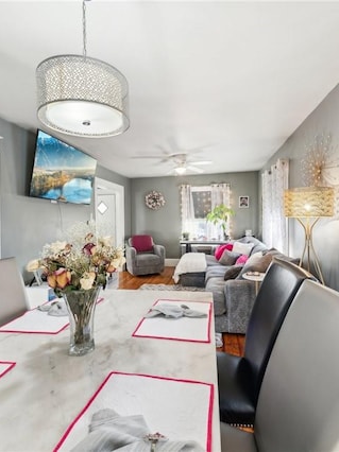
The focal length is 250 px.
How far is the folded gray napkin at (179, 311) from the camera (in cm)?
136.7
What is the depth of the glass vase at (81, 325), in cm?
100.2
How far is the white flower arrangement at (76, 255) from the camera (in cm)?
99.3
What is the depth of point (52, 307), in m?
1.450
